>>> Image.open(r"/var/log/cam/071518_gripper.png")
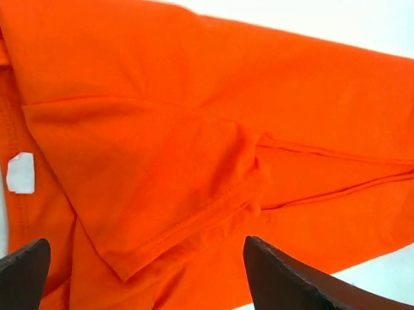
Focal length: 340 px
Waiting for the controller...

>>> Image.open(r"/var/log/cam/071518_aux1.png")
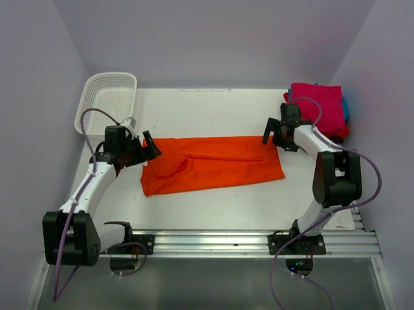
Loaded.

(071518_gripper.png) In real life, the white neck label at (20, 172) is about 3 centimetres long.
